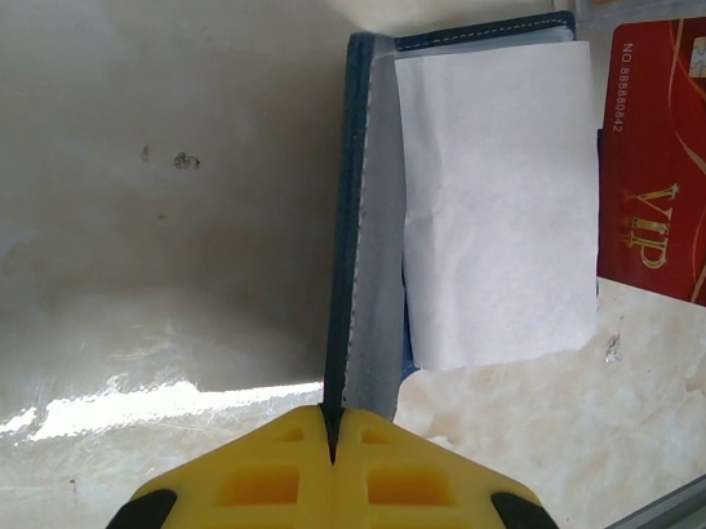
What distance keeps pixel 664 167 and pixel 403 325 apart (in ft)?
0.305

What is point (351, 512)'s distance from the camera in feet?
0.195

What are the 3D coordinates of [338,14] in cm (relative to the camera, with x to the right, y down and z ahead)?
(-0.4, -6.7, 13.4)

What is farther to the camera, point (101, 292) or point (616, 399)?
point (616, 399)

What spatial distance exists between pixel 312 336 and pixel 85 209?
0.071 m

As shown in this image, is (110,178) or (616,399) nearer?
(110,178)

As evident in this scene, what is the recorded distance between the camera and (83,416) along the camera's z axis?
0.385 feet

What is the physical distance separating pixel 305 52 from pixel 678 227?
0.123 m

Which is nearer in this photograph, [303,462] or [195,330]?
[303,462]

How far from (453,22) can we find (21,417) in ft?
0.519

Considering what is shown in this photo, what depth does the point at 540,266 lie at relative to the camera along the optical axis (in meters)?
0.156

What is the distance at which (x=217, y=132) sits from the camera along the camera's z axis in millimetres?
122

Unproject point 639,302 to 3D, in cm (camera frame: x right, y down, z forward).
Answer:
(13.9, 1.8, 25.3)

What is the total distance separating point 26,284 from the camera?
0.105 m

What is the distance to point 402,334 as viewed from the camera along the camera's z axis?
0.506 ft

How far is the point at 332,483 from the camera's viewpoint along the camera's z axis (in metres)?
0.066

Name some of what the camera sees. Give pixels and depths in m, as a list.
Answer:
- white paper insert [500,196]: 0.148 m
- red VIP card [674,156]: 0.154 m
- card holder [358,222]: 0.093 m

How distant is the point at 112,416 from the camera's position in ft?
0.398
